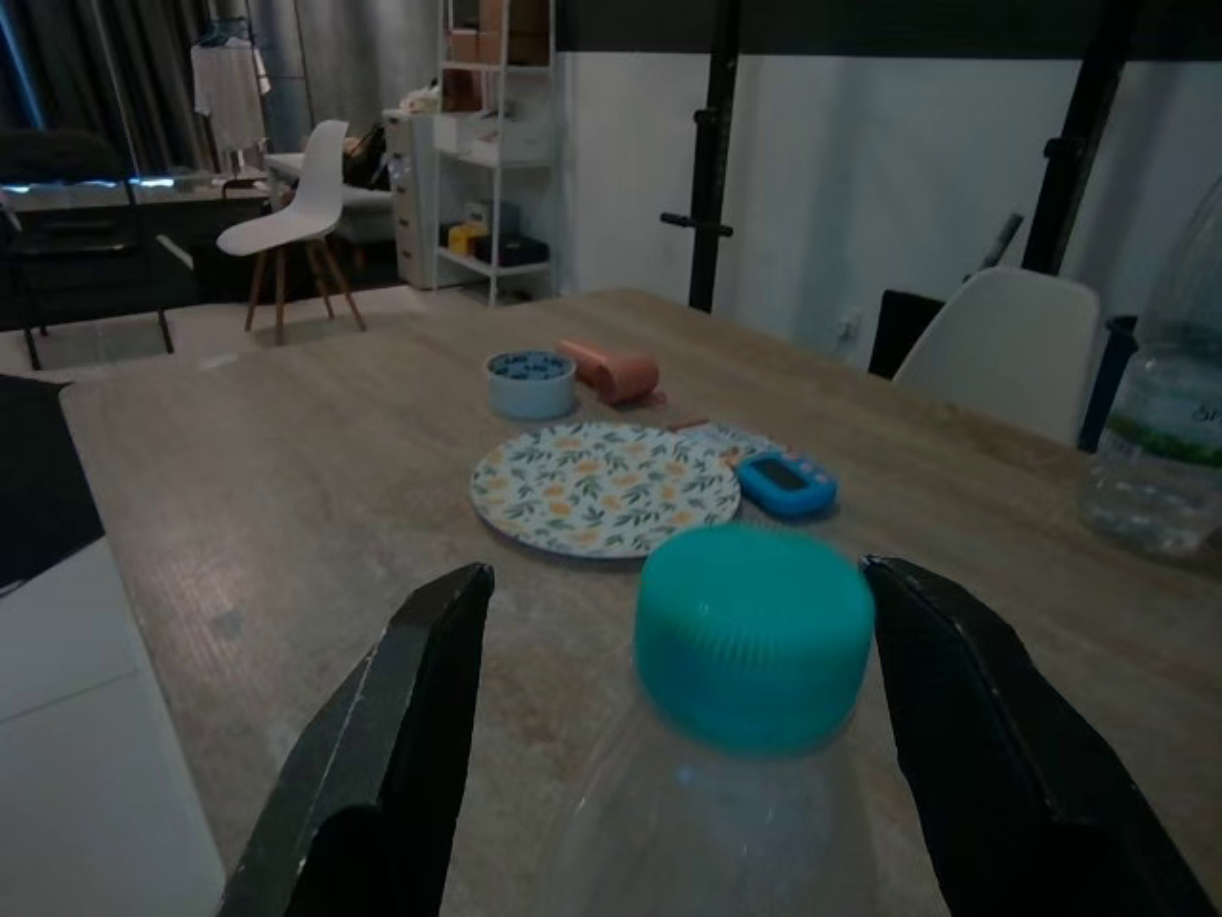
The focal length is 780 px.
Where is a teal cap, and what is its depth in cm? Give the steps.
Location: (751, 633)
Edge pixels: (636, 620), (868, 659)
Apparent size = √((868 - 636)² + (659 - 620)²) = 235 px
Real size ≈ 2.9 cm
Depth = focal length × real size / apparent size = 780 × 2.9 / 235 = 9.6 cm
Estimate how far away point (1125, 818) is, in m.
0.07
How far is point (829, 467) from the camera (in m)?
0.60
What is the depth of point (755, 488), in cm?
53.9
